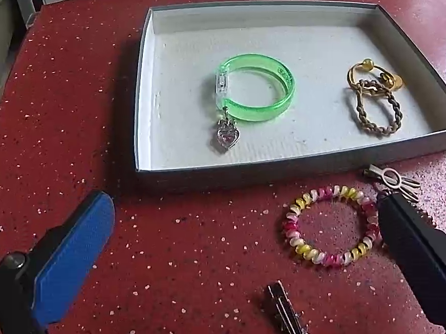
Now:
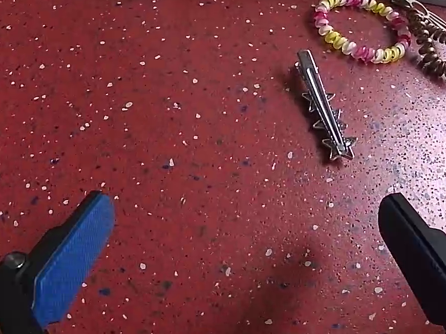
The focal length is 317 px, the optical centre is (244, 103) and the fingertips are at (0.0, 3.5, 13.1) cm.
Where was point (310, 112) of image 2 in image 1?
[281, 330]
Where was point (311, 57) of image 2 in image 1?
[282, 286]
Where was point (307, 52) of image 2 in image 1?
[278, 283]
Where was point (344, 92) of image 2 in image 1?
[313, 302]
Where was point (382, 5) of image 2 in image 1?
[354, 190]
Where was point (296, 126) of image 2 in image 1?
out of view
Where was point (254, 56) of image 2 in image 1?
[231, 280]
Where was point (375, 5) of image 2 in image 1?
[346, 192]
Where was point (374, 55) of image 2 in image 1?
[341, 260]
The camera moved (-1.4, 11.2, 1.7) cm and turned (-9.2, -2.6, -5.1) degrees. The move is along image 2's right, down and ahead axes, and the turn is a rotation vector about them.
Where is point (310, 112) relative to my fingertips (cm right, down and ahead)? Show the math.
In image 1: (281, 330)
Lens distortion: too large to triangulate
Depth ≈ 16.4 cm
Right of the camera = (x - centre x) * depth / focal length = (310 - 244) * 16.4 / 317 = 3.4 cm
Down from the camera = (y - centre y) * depth / focal length = (112 - 103) * 16.4 / 317 = 0.5 cm
Offset = (right, down, depth) - fingertips = (3.4, 0.5, 16.4) - (0.0, 3.5, 13.1) = (3.4, -3.0, 3.3) cm
Would the fingertips close on that exact spot? no
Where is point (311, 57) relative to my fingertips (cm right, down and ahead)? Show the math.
In image 1: (282, 286)
Lens distortion: too large to triangulate
Depth ≈ 16.9 cm
Right of the camera = (x - centre x) * depth / focal length = (311 - 244) * 16.9 / 317 = 3.6 cm
Down from the camera = (y - centre y) * depth / focal length = (57 - 103) * 16.9 / 317 = -2.5 cm
Offset = (right, down, depth) - fingertips = (3.6, -2.5, 16.9) - (0.0, 3.5, 13.1) = (3.6, -6.0, 3.8) cm
Would the fingertips close on that exact spot? no
